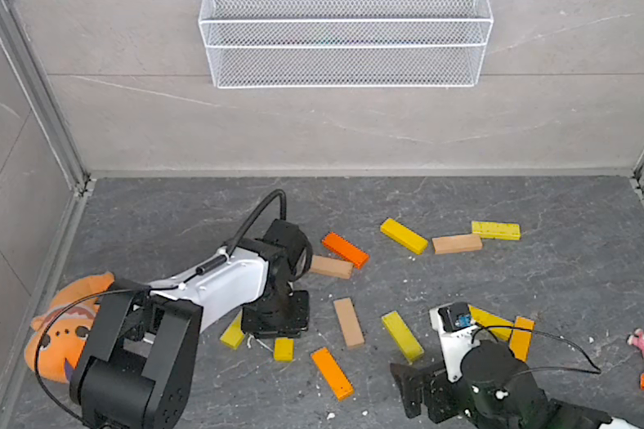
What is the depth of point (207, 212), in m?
1.173
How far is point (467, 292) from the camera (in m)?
1.054
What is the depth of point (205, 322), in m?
0.608
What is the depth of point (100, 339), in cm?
54.9
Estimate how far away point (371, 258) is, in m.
1.094
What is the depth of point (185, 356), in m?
0.540
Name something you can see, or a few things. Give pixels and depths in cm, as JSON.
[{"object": "tan block", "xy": [464, 241], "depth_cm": 112.0}, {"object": "orange block", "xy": [337, 379], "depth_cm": 93.7}]
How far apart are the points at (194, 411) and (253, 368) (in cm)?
11.0
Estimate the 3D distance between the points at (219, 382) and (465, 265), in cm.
48.2
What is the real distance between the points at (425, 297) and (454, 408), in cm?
32.5
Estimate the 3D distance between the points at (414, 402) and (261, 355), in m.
0.318
